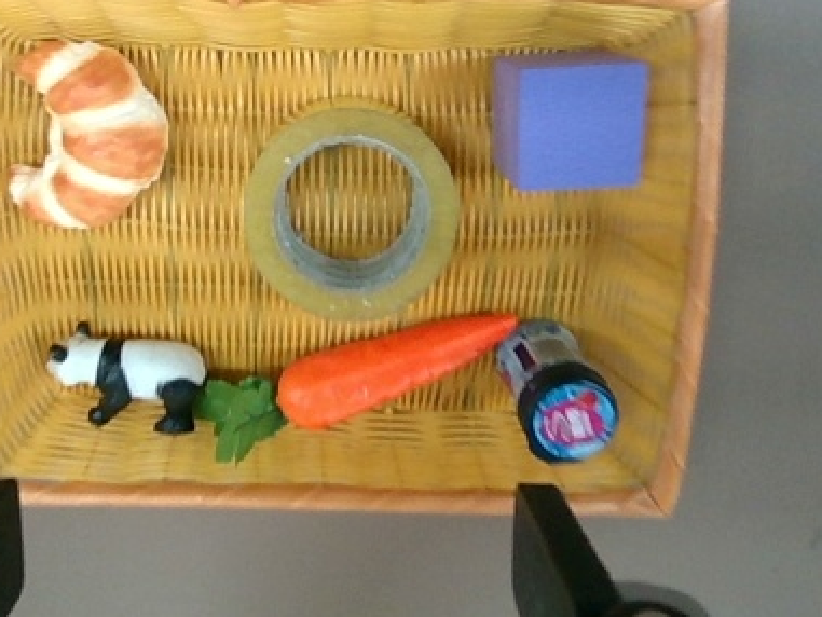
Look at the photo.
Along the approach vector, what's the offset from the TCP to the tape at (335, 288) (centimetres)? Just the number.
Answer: 27.8
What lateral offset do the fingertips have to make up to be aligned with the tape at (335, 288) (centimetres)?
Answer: 1.8 right
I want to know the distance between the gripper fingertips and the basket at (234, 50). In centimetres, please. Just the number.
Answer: 32.8
